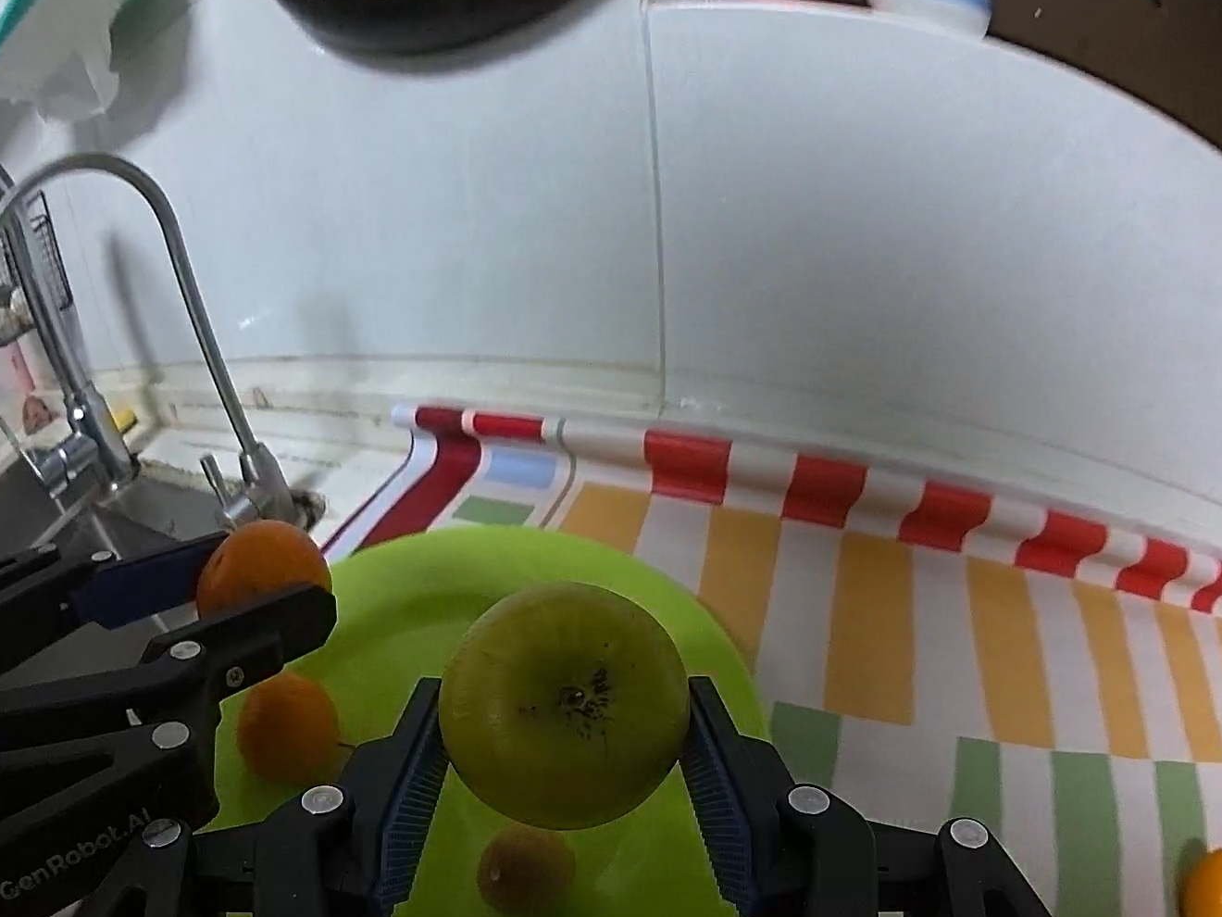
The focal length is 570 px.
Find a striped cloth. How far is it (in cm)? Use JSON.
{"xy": [973, 641], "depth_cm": 20.3}
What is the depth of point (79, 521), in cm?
40.2
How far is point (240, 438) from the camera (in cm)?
29.2
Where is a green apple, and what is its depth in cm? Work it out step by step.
Location: (566, 720)
Edges: (439, 706), (689, 706)
Size in the image = 689 − 439 = 250 px
Real size ≈ 4.4 cm
Distance = focal length × real size ÷ size in the image = 570 × 4.4 ÷ 250 = 10.0 cm
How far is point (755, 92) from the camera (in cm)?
17.1
